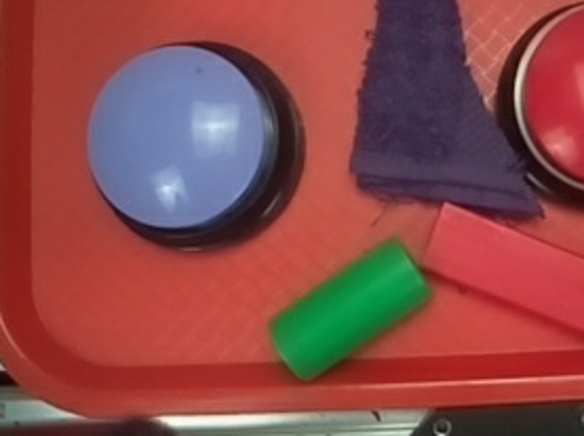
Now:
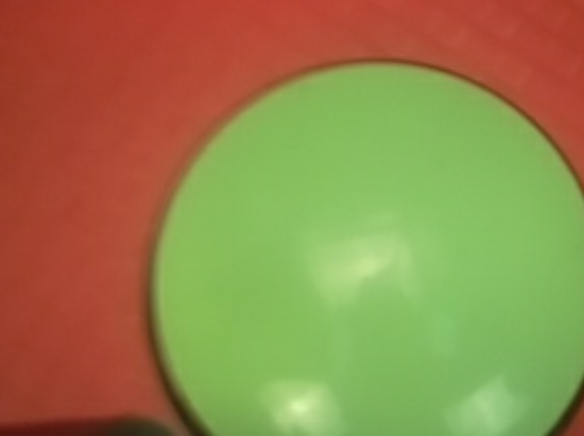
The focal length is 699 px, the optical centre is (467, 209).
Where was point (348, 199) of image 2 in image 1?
out of view
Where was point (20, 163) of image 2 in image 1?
out of view
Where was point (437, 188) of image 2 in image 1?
out of view
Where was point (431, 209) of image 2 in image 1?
out of view
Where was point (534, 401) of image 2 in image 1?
out of view
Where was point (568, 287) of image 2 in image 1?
out of view
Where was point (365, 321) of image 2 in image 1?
out of view
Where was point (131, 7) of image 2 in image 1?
out of view
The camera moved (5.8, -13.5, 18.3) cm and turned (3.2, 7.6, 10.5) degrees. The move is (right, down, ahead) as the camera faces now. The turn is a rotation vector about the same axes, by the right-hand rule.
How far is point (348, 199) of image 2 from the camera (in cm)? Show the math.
Same point in image 1: out of view, so can't triangulate
Depth by eye ≈ 11.0 cm
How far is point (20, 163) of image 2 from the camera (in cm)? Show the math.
Same point in image 1: out of view, so can't triangulate
Depth by eye ≈ 14.0 cm
